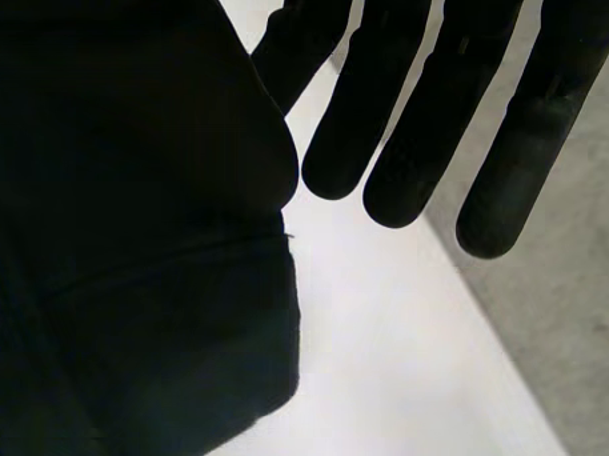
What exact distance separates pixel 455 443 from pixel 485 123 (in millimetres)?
362

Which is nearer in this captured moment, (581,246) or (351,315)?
(351,315)

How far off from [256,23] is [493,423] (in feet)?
1.507

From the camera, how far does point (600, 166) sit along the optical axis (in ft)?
1.781

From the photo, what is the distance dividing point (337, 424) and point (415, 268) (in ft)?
0.829

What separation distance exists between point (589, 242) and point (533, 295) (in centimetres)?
8.5

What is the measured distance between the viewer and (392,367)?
384 mm

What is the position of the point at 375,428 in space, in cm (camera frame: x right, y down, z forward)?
(4.5, 12.7, 32.8)

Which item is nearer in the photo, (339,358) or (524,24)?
(339,358)

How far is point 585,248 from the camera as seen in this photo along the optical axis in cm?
55.8

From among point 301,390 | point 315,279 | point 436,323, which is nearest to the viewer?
point 301,390

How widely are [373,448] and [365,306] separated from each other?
0.378 ft

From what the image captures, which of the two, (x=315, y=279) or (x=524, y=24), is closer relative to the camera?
(x=315, y=279)

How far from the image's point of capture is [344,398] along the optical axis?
32.2 centimetres

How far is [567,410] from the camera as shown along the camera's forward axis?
1.915ft

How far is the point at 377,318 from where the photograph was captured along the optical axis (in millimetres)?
408

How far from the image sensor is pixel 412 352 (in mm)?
422

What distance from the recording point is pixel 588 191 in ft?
1.808

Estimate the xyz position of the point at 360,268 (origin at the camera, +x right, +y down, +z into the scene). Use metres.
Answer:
(0.046, 0.034, 0.431)

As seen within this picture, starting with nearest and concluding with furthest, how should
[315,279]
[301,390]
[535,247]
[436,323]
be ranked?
[301,390] → [315,279] → [436,323] → [535,247]

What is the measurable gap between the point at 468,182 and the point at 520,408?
260 millimetres

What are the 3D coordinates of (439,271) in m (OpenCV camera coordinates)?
(0.150, 0.048, 0.578)

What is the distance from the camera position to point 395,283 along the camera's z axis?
46.7 centimetres
